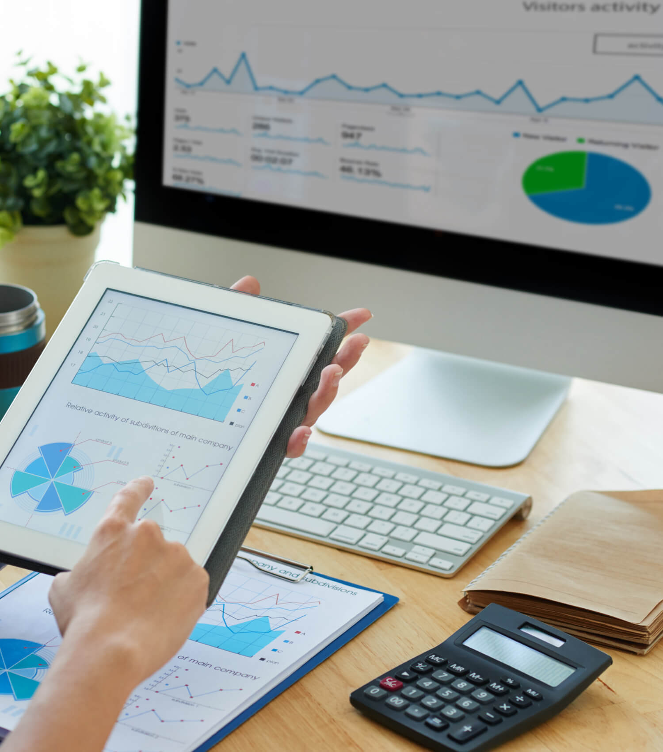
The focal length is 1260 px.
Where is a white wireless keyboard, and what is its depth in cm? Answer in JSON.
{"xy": [388, 509], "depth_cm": 105.2}
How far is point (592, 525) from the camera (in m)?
1.006
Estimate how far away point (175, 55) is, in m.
1.216
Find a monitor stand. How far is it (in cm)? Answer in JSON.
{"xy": [452, 409], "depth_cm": 125.1}
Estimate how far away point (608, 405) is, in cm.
132.5
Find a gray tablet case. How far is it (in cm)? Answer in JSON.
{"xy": [268, 468], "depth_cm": 88.1}
